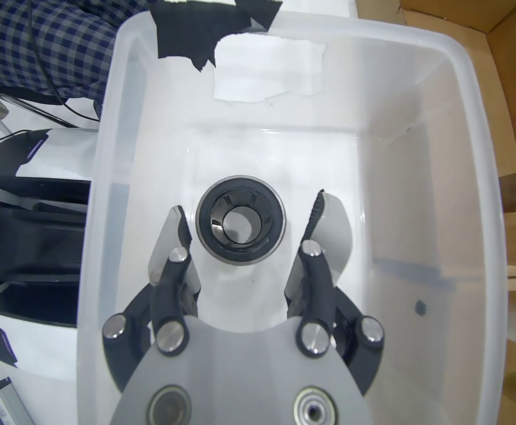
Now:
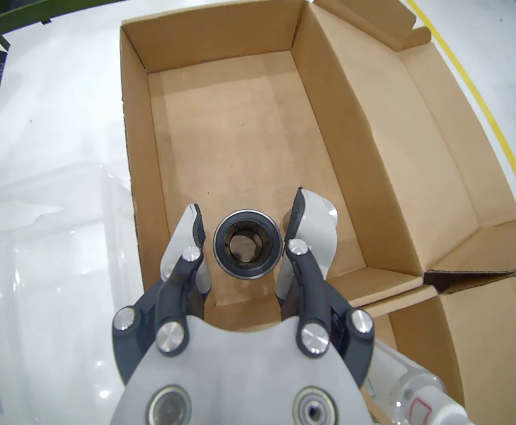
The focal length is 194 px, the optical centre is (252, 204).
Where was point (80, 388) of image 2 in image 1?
[243, 309]
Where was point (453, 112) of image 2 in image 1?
out of view
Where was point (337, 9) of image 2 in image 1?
out of view
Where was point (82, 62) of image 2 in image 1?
out of view
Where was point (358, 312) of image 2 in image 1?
on the gripper
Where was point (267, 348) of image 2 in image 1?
on the gripper
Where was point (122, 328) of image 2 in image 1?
on the gripper
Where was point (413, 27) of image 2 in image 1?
out of view
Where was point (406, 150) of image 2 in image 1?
out of view
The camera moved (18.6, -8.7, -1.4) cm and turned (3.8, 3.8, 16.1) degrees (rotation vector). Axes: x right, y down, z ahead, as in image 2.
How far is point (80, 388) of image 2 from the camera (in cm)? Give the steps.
Match in image 1: (243, 309)
Lens distortion: too large to triangulate
Depth by eye ≈ 17.5 cm
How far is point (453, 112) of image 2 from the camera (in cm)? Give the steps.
Match in image 1: out of view, so can't triangulate
Depth by eye ≈ 26.7 cm
